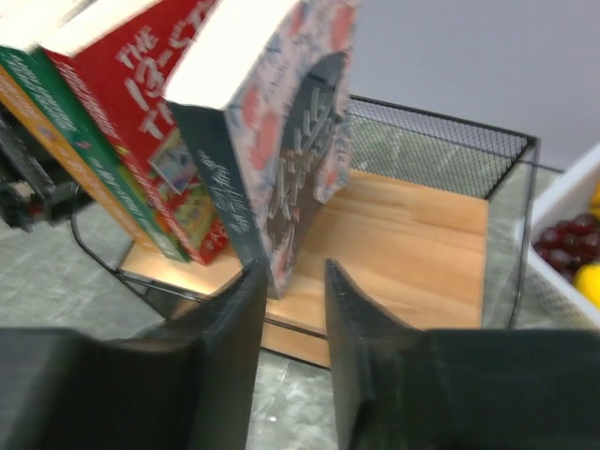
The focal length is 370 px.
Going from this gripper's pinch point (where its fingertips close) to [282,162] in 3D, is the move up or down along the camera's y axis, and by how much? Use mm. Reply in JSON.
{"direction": "up", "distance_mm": 49}

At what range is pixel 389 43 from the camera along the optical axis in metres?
0.485

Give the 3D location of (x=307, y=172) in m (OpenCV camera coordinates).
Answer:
(0.000, -0.033, 0.246)

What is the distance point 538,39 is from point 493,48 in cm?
4.6

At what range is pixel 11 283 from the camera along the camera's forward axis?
46.5 cm

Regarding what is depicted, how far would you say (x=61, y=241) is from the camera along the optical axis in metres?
0.494

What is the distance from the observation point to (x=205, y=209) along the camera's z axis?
25.7 centimetres

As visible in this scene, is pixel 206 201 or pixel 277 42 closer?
pixel 277 42

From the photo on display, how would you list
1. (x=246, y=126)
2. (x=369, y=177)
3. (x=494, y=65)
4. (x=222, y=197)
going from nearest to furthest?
1. (x=246, y=126)
2. (x=222, y=197)
3. (x=369, y=177)
4. (x=494, y=65)

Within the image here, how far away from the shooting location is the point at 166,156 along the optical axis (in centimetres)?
19.7

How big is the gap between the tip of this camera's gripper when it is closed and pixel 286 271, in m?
0.129

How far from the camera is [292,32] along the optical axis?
0.484 ft

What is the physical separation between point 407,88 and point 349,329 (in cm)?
52.8

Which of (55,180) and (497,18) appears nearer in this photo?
(55,180)

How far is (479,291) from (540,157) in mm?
379

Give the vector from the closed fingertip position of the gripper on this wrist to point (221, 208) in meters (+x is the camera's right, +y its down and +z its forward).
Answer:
(-0.036, -0.025, 0.027)

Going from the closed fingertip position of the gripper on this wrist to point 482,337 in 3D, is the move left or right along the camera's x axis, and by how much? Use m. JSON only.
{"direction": "right", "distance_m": 0.021}

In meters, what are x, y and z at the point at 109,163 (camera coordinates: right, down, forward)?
(-0.100, -0.030, 0.185)

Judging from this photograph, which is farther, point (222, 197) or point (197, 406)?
point (222, 197)

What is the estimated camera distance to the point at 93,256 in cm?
47.1

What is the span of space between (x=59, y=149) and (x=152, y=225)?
7.5 centimetres

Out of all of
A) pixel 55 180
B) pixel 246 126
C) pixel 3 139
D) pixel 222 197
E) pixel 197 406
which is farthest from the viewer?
pixel 55 180

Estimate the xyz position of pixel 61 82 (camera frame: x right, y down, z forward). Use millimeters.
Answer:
(-96, -55, 142)

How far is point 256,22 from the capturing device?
135 millimetres

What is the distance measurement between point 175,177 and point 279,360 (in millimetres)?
282

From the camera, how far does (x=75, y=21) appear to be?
5.33 inches

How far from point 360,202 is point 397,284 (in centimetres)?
7.9
